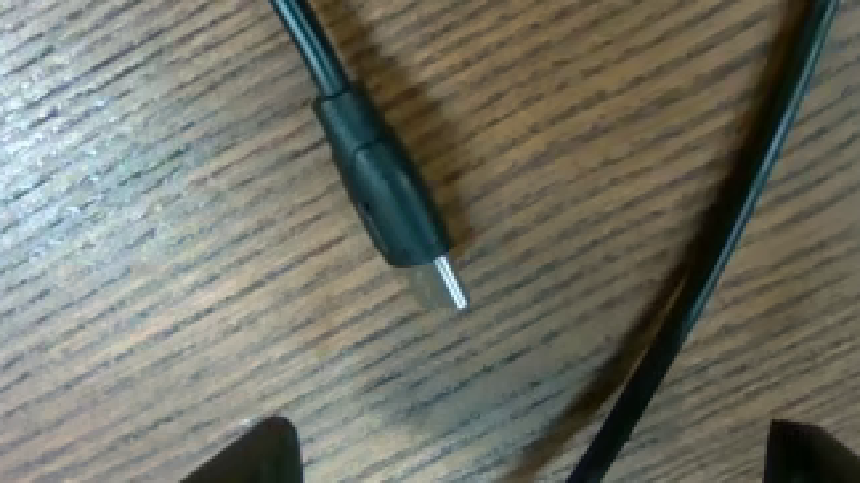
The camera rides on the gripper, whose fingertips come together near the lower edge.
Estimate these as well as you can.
[request] What is the current distance between the fingertips and the small plug @ (370, 152) in cm?
[reply] 3.9
